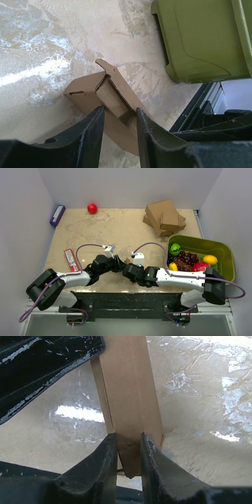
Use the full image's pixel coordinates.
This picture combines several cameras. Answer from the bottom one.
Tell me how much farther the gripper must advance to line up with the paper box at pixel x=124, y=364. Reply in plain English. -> In the pointing direction, the distance still to close between the jaws and the paper box at pixel x=124, y=364 is 32 mm.
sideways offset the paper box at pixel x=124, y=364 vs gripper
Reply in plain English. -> The left-right offset of the paper box at pixel x=124, y=364 with respect to the end effector is 3 mm left.
